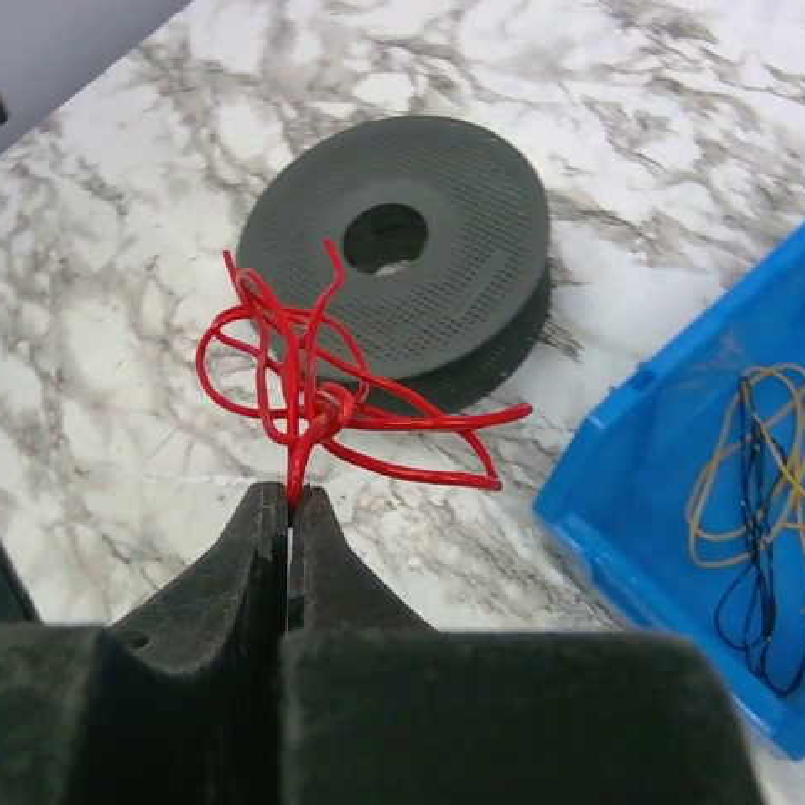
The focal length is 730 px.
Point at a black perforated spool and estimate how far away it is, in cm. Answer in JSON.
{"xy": [413, 188], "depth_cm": 46.4}
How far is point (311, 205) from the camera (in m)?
0.481
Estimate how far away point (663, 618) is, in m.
0.335
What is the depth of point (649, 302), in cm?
45.7
